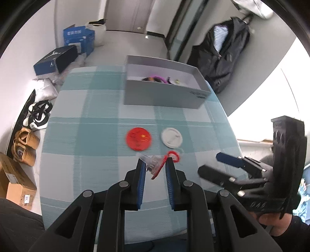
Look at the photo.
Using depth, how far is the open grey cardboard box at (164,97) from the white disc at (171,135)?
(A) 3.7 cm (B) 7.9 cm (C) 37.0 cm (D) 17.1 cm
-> (B) 7.9 cm
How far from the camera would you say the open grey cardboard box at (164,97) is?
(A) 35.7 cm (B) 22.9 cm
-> (B) 22.9 cm
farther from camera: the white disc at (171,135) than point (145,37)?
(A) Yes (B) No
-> (B) No
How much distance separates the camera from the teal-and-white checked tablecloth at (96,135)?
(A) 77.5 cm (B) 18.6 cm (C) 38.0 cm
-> (B) 18.6 cm
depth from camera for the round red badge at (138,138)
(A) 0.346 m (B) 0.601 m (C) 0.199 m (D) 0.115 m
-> (C) 0.199 m
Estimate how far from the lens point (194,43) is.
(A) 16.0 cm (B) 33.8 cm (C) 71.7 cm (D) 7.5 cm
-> (C) 71.7 cm
